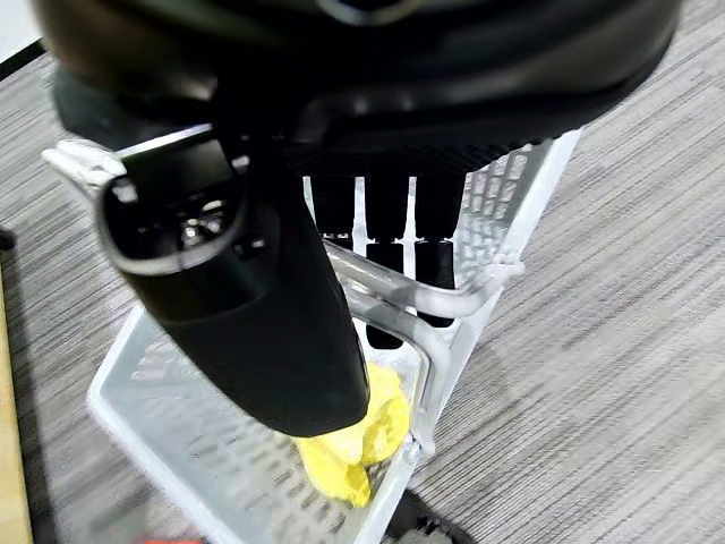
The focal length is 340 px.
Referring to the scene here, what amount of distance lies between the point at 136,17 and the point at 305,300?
4.3cm

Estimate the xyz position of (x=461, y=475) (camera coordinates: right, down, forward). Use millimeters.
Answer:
(159, 304, 540)

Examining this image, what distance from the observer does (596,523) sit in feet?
1.599

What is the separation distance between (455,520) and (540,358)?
0.293m

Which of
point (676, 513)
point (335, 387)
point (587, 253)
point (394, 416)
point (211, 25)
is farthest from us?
point (587, 253)

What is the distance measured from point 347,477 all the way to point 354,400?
28.4cm

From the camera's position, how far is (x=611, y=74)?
4.8 centimetres

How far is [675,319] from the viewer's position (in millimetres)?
579

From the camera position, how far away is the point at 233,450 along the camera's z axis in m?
0.295

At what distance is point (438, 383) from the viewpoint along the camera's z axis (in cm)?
15.9

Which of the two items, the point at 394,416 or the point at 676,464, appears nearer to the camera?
the point at 394,416

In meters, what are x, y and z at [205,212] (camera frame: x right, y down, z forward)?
(-0.024, -0.011, 0.053)

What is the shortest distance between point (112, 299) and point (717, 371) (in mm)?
1185

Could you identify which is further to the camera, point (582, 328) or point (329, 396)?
point (582, 328)

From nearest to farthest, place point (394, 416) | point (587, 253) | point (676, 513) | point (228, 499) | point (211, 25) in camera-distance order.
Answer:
1. point (211, 25)
2. point (228, 499)
3. point (394, 416)
4. point (676, 513)
5. point (587, 253)

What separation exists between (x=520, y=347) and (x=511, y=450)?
0.555 feet

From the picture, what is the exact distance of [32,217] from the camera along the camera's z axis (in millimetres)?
978

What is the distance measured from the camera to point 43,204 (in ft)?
3.264

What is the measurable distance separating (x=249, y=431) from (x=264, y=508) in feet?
0.252

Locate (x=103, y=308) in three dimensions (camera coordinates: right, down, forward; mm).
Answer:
(-599, 60, 796)

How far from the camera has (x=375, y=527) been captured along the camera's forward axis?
24.9 cm

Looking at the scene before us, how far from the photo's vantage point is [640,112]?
0.769 meters
